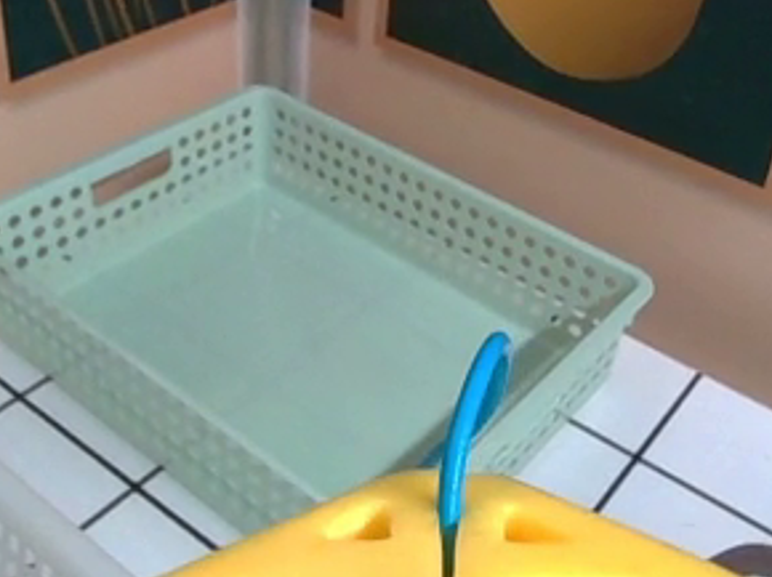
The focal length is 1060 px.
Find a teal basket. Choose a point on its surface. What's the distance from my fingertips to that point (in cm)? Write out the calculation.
Where the fingertips would meet: at (449, 524), depth ≈ 9.4 cm
Teal basket: at (264, 293), depth ≈ 70.2 cm
Forward = object depth - fingertip depth = 70.2 - 9.4 = 60.8 cm
Right of the fingertips ≈ -11.4 cm
Down from the fingertips ≈ 6.7 cm
Total distance = √(forward² + right² + down²) = √(60.8² + (-11.4)² + 6.7²) = 62.2 cm
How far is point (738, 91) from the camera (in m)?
0.661
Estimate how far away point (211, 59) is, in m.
0.846
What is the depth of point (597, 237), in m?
0.768
